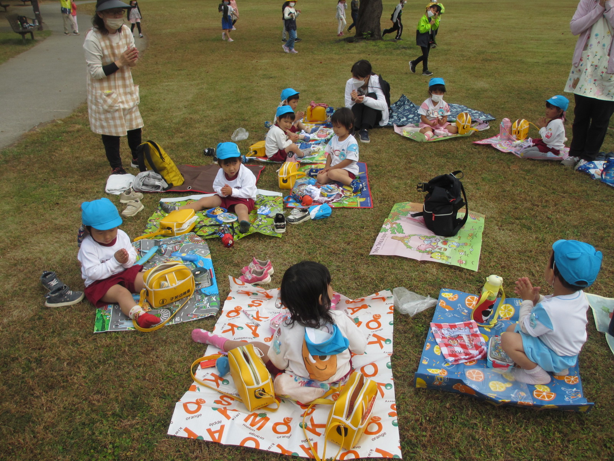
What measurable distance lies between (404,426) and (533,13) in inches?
1125

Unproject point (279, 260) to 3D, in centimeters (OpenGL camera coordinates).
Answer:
(-29, -32, -436)

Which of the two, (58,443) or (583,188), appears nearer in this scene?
(58,443)

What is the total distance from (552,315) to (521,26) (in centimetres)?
2145

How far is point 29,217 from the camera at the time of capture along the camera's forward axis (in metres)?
5.04

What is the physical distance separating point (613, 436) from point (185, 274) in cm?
338

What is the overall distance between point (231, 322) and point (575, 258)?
2612mm

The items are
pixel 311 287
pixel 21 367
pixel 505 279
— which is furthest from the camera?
pixel 505 279

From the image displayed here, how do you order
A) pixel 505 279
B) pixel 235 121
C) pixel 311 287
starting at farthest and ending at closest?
pixel 235 121 → pixel 505 279 → pixel 311 287

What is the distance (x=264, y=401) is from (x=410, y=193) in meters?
3.72

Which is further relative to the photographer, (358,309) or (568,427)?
(358,309)

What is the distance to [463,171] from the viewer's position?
614 cm

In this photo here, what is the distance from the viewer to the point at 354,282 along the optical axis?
157 inches

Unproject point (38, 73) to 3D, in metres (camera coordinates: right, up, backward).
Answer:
(-7.68, 4.48, -11.64)

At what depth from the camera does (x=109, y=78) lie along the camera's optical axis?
545cm

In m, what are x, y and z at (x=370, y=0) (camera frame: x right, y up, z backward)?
(2.52, 9.09, -16.14)

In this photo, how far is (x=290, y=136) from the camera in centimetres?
688

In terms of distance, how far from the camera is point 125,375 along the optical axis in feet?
10.1

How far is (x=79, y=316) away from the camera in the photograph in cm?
359

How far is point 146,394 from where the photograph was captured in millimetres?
2934

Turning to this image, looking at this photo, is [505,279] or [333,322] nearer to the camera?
[333,322]

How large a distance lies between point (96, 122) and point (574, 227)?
20.4ft

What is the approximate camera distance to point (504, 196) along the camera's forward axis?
542 centimetres
